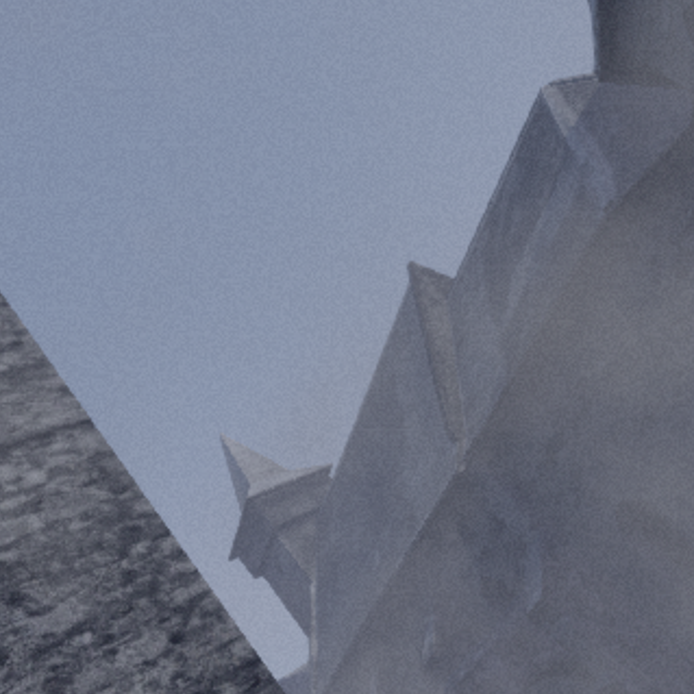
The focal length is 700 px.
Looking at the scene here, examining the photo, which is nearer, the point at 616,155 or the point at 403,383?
the point at 616,155

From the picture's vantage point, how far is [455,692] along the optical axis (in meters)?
12.1

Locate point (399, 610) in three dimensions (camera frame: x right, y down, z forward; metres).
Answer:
(1.46, 7.32, 18.26)

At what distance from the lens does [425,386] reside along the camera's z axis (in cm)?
1819

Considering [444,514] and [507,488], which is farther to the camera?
[444,514]

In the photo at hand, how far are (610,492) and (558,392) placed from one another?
2.18m

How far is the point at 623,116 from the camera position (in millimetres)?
13300

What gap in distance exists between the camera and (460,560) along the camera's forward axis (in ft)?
52.5

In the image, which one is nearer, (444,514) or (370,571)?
(444,514)

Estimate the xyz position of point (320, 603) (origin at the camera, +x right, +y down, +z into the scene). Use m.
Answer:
(-0.94, 9.67, 24.86)

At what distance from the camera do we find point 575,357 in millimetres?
12977

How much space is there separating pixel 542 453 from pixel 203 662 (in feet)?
35.6

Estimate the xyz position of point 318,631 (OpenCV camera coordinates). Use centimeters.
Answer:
(-101, 1058, 2439)

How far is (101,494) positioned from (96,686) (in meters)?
1.48

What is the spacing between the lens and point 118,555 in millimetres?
4801

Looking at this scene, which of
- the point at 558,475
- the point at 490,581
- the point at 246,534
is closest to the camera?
the point at 558,475

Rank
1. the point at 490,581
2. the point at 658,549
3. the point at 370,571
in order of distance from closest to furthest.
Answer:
the point at 658,549, the point at 490,581, the point at 370,571

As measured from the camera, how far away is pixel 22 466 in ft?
16.9

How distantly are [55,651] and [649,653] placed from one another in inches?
464

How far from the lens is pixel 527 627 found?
13.4 metres

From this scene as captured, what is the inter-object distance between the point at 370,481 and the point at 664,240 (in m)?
12.5

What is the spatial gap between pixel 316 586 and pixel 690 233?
70.3 ft

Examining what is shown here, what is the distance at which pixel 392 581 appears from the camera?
17.4 metres
